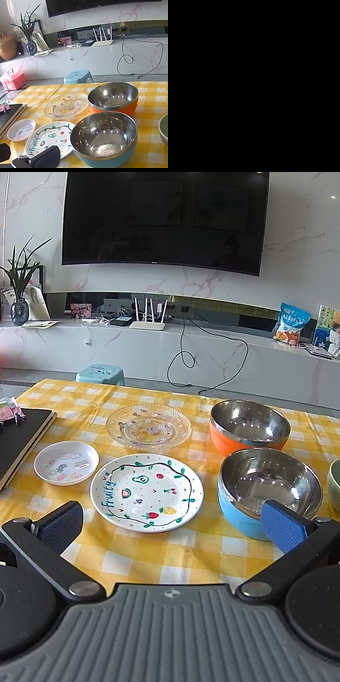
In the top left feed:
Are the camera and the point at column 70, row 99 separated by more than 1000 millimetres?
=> nope
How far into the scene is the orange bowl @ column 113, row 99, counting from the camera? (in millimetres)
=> 451 millimetres
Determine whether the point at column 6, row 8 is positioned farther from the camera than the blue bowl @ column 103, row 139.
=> yep
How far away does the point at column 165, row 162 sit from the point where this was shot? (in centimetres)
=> 27.9 centimetres
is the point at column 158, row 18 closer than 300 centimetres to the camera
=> yep
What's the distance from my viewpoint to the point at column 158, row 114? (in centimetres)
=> 41.6 centimetres
